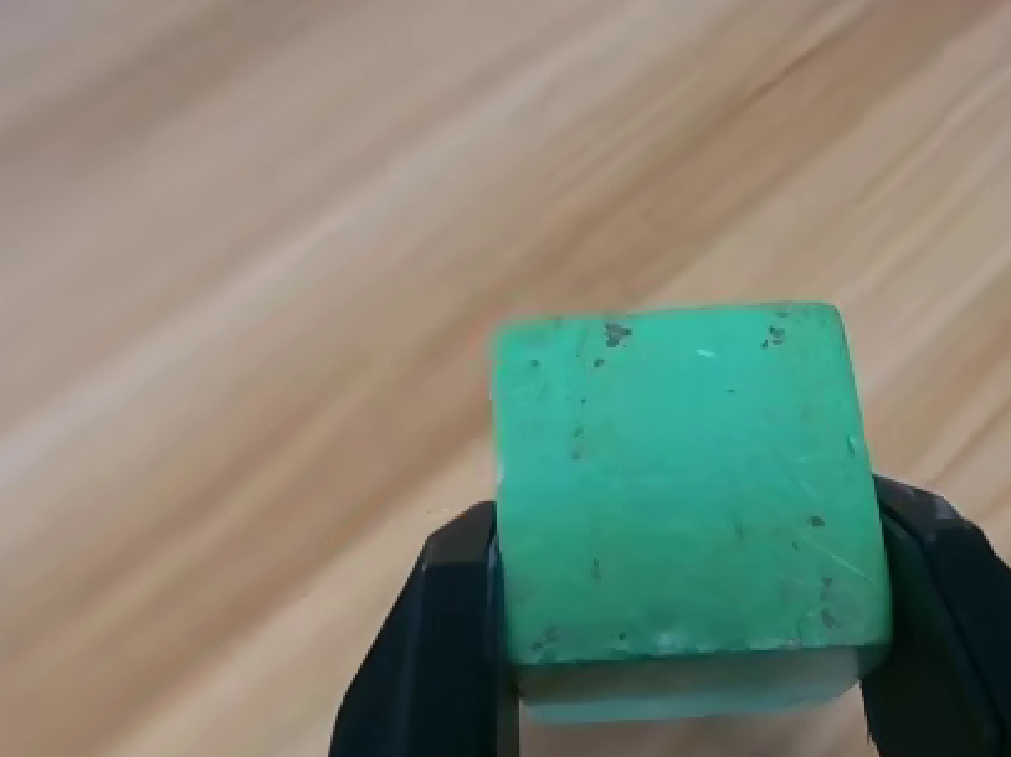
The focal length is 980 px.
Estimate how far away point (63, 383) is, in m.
0.248
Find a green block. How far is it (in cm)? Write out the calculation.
Pixel: (691, 534)
Opposite edges: (501, 525), (875, 499)
Size in pixels = sqrt((875 - 501)^2 + (525 - 499)^2) = 375 px
True size: about 3.9 cm
Distance = focal length * true size / size in pixels = 980 * 3.9 / 375 = 10.2 cm
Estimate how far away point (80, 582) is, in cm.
21.4
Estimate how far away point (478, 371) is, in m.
0.233
